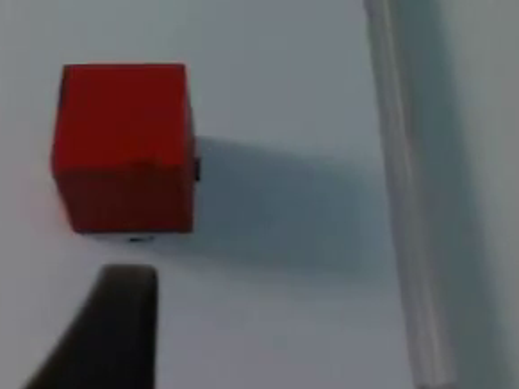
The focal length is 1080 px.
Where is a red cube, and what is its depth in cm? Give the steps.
Location: (123, 124)
Edges: (123, 65), (123, 231)
Size in pixels = 231 - 65 = 166 px
Physical size ≈ 6.5 cm
Distance = focal length * physical size / size in pixels = 1080 * 6.5 / 166 = 42.3 cm
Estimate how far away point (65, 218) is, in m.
0.442
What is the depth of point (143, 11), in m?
0.512
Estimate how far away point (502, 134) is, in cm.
45.8
